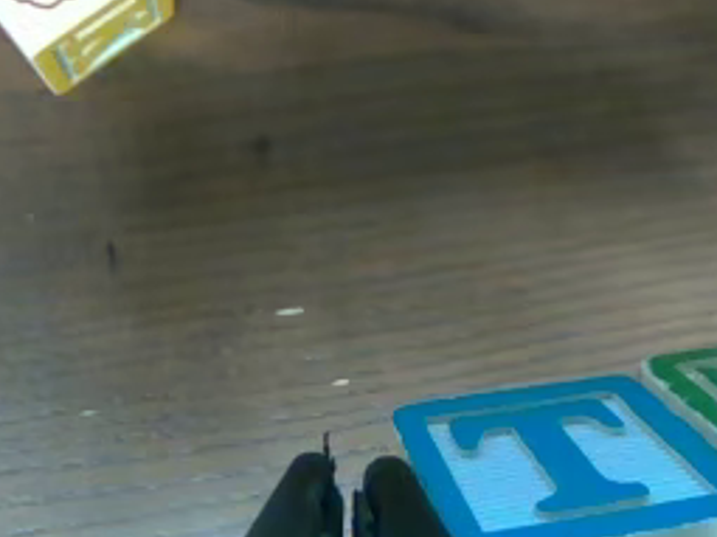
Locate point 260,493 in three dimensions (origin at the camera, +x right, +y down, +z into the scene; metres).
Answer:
(-0.020, 0.044, 0.187)

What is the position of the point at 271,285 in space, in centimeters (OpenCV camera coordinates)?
(-1.8, 0.3, 19.0)

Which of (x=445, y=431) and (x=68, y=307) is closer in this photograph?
(x=445, y=431)

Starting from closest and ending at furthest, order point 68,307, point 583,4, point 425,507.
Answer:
point 425,507 < point 68,307 < point 583,4

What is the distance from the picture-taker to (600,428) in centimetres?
9.5

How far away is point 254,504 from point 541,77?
11.0 cm

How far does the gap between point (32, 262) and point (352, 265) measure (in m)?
0.065

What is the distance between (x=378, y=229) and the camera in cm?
19.4

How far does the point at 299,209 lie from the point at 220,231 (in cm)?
1.7

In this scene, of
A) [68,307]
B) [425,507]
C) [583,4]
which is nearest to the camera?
[425,507]

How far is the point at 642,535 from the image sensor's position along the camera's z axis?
8.0cm

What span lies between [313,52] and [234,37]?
17mm

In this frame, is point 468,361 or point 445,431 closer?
point 445,431

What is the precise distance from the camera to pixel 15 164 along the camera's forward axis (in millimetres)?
184

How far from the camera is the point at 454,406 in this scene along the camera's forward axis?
102 millimetres

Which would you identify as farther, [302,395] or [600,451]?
[302,395]

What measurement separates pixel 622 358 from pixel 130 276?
10.6 cm

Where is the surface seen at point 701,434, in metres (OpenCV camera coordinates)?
(0.034, 0.016, 0.093)

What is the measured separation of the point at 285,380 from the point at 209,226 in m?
0.035

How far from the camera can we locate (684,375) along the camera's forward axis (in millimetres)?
104

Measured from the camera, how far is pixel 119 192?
0.612 ft

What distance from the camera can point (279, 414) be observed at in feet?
0.618

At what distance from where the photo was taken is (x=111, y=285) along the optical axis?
185 mm
